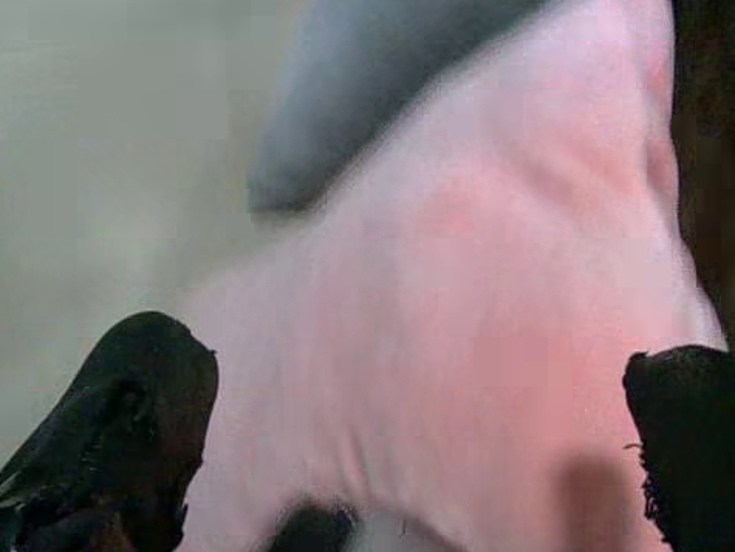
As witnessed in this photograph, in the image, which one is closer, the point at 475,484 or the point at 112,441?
the point at 112,441

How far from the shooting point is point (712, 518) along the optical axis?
7.5 cm

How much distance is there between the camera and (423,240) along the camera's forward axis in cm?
21.9

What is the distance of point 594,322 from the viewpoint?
0.176 m

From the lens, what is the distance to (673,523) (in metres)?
0.082

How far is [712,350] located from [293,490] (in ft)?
0.593

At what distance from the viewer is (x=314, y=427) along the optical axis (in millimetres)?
233

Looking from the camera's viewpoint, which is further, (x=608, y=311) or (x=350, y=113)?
(x=350, y=113)

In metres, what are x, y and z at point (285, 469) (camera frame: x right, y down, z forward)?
(-0.032, 0.077, 0.246)

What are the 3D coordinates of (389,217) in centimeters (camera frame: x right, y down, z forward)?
(0.8, -2.2, 23.7)

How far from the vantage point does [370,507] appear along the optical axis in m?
0.197

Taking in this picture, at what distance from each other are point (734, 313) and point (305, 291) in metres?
0.160

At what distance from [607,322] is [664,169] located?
66mm

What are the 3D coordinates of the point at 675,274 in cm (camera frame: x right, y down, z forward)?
(9.3, 0.0, 18.8)

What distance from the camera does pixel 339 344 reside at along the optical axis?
234mm

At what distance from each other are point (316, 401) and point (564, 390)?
0.101 metres

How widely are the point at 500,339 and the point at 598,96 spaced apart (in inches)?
3.93

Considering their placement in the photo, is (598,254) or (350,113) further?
(350,113)

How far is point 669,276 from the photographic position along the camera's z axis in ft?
0.612

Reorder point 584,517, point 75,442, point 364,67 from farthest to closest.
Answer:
1. point 364,67
2. point 584,517
3. point 75,442

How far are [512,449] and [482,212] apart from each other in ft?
0.265

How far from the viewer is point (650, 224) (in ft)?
0.645

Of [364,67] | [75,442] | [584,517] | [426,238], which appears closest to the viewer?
[75,442]
